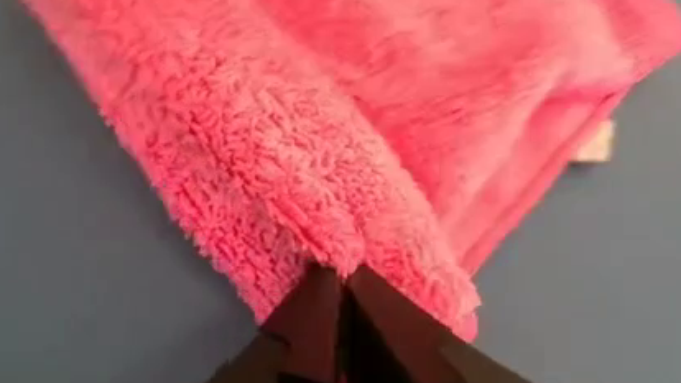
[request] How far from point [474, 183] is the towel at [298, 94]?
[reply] around 55 mm
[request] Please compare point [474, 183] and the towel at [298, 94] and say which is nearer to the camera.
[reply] the towel at [298, 94]
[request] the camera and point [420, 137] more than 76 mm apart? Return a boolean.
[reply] true
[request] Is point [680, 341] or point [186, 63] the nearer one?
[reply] point [186, 63]
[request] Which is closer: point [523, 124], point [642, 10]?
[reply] point [523, 124]
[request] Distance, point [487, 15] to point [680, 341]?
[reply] around 111 mm
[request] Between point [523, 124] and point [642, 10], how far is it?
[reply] around 74 mm
